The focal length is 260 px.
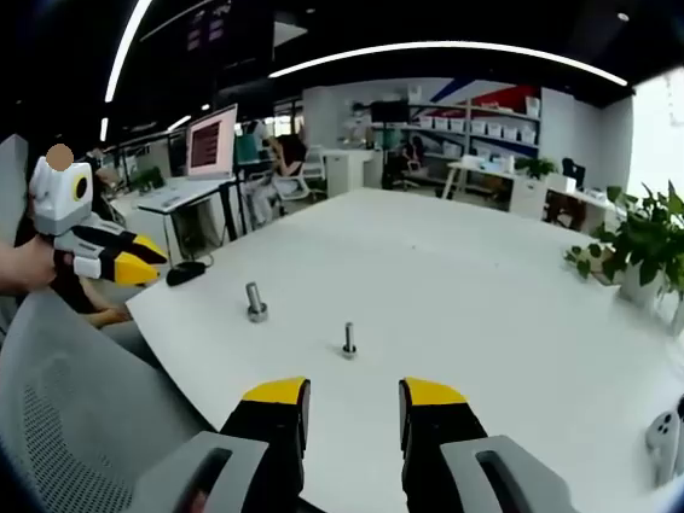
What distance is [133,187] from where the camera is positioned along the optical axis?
7.720 ft

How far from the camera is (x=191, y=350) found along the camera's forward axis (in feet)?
1.12

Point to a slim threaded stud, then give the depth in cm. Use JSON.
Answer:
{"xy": [349, 339], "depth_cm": 32.8}

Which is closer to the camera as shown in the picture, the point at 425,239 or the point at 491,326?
the point at 491,326

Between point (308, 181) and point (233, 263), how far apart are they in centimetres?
341.5

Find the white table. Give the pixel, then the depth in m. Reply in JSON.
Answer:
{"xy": [519, 293], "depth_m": 0.444}

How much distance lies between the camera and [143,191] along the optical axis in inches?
88.05

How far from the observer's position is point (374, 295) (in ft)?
1.54

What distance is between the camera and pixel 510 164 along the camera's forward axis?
2450 mm

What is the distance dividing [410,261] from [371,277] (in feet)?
0.39

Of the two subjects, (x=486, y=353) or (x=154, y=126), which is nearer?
(x=486, y=353)

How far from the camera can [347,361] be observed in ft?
1.09

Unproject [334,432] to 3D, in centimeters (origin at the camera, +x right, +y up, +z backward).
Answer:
(-0.9, -19.5, -23.4)

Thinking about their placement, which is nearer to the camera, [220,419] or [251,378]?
[220,419]

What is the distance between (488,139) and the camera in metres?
3.94

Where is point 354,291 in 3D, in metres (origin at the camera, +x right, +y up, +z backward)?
(0.024, -0.067, -0.485)

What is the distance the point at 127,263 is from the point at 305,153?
246.0 centimetres

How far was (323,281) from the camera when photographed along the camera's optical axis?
52.0 centimetres

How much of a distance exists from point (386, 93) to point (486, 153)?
257.3 centimetres
